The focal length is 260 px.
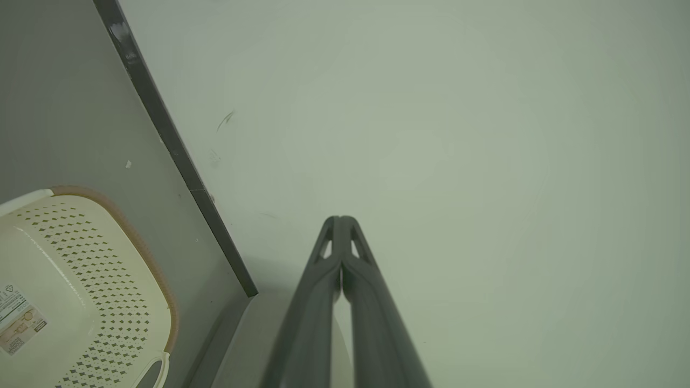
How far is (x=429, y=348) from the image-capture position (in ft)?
3.131

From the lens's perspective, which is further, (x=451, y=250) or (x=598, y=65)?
(x=451, y=250)

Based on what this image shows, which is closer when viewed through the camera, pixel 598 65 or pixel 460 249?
pixel 598 65

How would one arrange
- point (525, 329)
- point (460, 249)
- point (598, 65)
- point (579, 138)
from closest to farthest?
point (598, 65), point (579, 138), point (460, 249), point (525, 329)

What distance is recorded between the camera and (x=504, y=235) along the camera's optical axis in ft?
2.020

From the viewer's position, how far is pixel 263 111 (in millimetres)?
534

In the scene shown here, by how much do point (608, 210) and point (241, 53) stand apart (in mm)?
808

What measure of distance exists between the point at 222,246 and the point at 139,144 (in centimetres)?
36.5

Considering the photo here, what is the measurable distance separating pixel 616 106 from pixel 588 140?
0.065 m

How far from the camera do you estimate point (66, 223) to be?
335mm

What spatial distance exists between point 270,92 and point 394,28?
0.252m

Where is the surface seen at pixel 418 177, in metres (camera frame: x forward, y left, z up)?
(0.571, -0.153, 0.063)

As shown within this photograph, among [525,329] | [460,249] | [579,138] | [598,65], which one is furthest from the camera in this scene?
[525,329]

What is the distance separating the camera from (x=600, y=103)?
1.389 feet

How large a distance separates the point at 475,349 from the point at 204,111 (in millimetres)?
1107

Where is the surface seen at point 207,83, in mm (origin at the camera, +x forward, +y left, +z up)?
(515, 283, 247)

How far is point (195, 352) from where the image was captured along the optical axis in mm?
644

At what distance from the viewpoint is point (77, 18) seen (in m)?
0.412

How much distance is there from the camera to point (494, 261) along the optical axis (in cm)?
66.7

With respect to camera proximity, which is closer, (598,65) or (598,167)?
(598,65)

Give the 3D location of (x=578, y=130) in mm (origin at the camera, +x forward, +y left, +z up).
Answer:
(454, -414, 137)

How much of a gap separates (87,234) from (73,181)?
131 millimetres

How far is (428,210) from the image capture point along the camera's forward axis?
0.614 m
